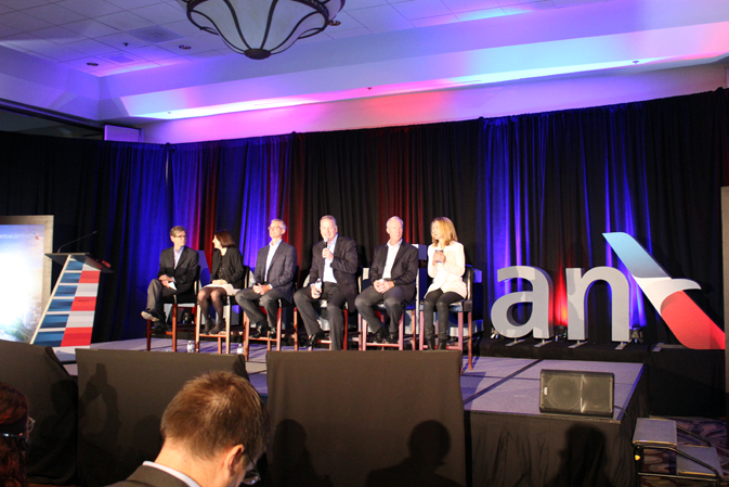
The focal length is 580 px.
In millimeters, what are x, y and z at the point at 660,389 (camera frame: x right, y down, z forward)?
(2357, 1166, 4586)

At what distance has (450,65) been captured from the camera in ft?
18.7

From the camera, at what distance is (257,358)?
198 inches

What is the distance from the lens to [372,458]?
2357 mm

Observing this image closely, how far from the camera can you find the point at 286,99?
6.54m

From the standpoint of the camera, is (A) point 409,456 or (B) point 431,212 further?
(B) point 431,212

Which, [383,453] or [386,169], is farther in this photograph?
[386,169]

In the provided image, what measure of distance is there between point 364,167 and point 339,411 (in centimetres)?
437

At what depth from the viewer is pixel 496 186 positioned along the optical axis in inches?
234

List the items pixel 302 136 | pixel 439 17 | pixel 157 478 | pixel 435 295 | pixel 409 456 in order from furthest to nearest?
1. pixel 302 136
2. pixel 439 17
3. pixel 435 295
4. pixel 409 456
5. pixel 157 478

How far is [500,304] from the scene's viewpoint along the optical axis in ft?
18.3

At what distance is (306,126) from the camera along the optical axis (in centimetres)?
698

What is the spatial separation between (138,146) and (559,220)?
5272 millimetres

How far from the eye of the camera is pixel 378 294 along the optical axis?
482 centimetres

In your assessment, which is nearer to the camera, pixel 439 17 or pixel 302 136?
pixel 439 17

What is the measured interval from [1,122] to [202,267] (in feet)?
9.65

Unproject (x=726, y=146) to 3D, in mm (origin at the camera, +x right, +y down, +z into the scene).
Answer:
(3164, -843, 5031)

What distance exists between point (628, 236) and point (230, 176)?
4584mm

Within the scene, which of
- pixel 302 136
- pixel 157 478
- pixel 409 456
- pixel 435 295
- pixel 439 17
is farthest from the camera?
pixel 302 136

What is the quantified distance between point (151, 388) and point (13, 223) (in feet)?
14.6

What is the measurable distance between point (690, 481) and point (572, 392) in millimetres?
760

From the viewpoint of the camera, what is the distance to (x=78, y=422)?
2.80 meters

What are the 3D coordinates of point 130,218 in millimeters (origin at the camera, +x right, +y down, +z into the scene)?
(-2966, -316, 7293)
